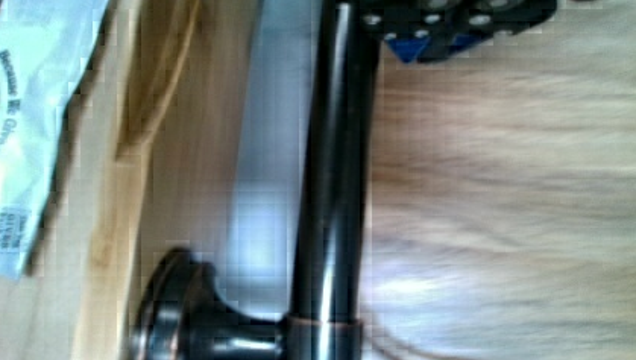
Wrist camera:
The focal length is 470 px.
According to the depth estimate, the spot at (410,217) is 22 cm from the camera.
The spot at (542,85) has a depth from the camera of 22 cm.
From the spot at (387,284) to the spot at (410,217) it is 3 cm.
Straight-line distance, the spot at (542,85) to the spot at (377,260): 11 cm.
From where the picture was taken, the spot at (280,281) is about 22 cm away.
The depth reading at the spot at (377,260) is 21 cm.
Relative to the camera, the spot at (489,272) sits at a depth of 21 cm.
